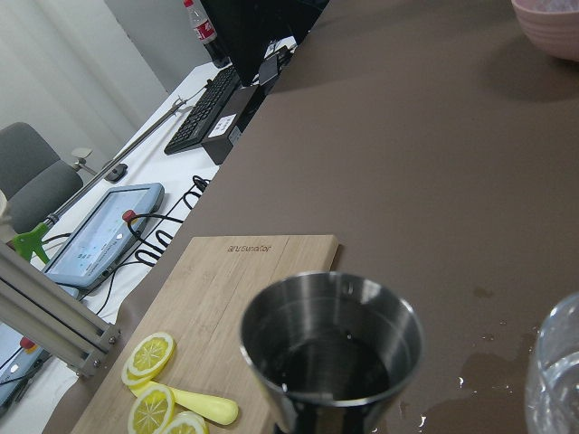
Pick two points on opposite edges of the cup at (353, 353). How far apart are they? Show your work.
True span: about 8.8 cm
Edges: (242, 353), (422, 353)
Span in pixels = 422 - 242 = 180 px
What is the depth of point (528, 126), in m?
0.512
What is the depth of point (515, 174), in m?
0.469
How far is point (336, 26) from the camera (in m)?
1.031
